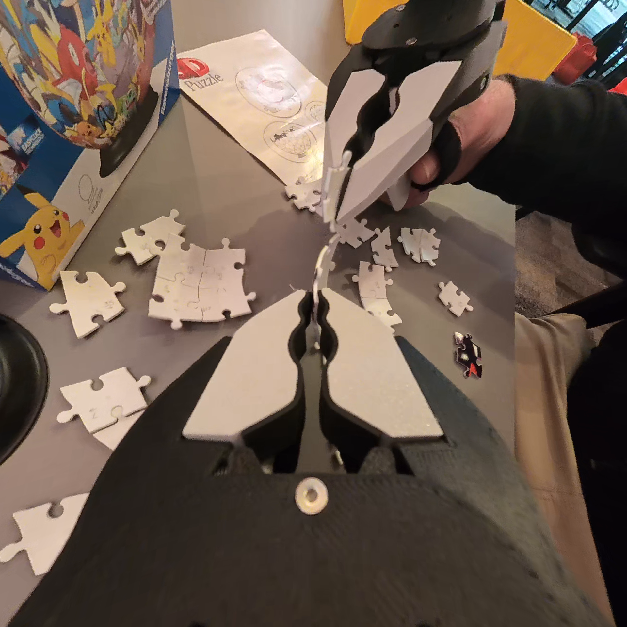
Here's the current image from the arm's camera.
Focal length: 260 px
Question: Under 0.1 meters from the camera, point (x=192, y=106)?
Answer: No

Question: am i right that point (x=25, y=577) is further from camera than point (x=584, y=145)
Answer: No

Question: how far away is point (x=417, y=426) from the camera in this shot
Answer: 0.065 meters

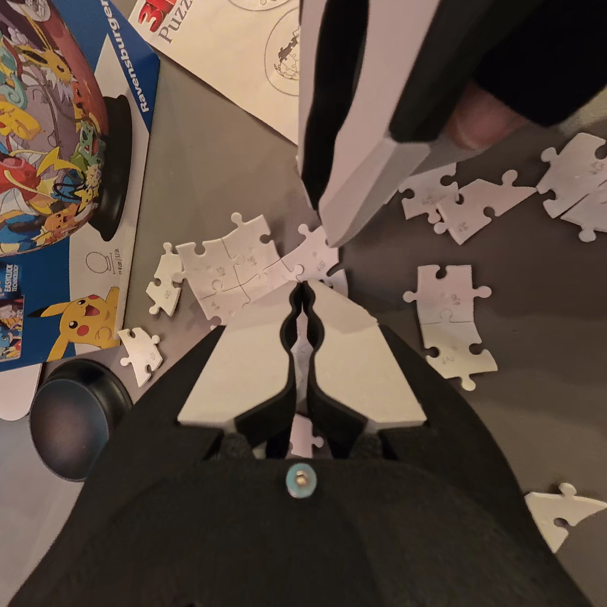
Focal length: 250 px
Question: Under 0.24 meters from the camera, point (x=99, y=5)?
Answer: Yes

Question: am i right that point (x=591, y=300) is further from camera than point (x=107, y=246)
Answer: No

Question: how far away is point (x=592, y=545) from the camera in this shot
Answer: 0.118 meters

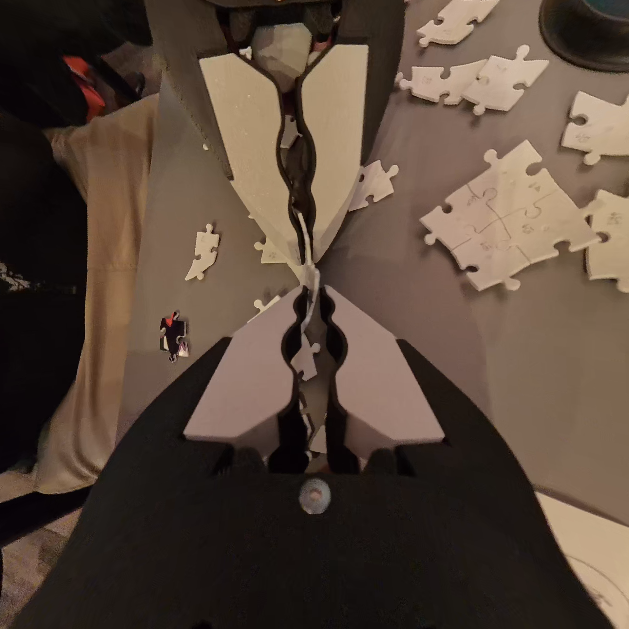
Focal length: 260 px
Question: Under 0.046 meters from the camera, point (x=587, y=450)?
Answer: No

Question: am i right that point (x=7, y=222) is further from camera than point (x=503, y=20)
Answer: Yes

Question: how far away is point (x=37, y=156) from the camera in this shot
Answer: 0.252 meters

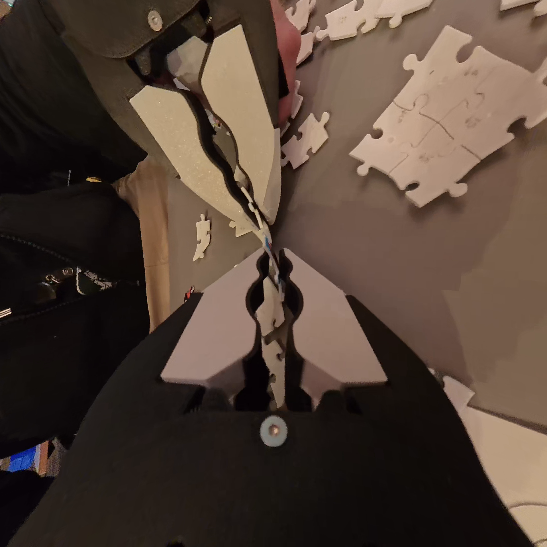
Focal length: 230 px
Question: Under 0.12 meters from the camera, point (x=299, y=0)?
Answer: No

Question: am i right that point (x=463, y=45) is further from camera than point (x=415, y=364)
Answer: Yes

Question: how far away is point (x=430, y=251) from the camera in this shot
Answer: 0.103 meters

